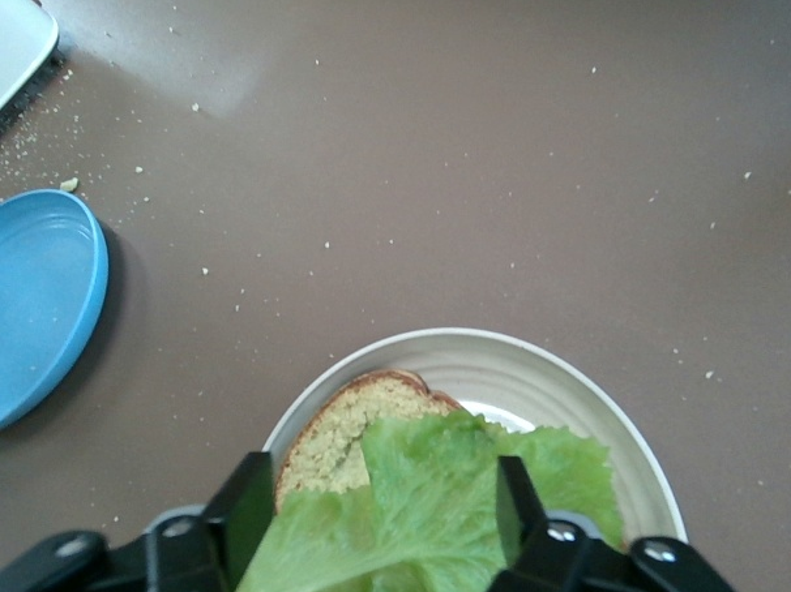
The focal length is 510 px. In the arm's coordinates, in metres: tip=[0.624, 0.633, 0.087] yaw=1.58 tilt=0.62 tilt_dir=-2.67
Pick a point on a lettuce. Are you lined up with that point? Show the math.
Lettuce: pixel (410, 537)
Spot straight below the gripper: (404, 480)
Gap right in the picture ≈ 0.004 m
Gap up in the picture ≈ -0.018 m
Picture right, in the arm's axes = (cos(yaw), sin(yaw)) = (cos(1.58), sin(1.58)) = (-0.009, 1.000)
Picture up, in the arm's axes = (-sin(yaw), cos(yaw)) = (-1.000, -0.009)
Move = gap right × picture right + gap up × picture up = 0.004 × (-0.009, 1.000) + (-0.018) × (-1.000, -0.009) = (0.018, 0.004) m
Target = tip + move = (0.624, 0.633) + (0.018, 0.004) = (0.642, 0.637) m
Length of the move = √(0.018² + 0.004²) = 0.018 m
Lined up (within 0.02 m)? 0.018 < 0.02, so yes
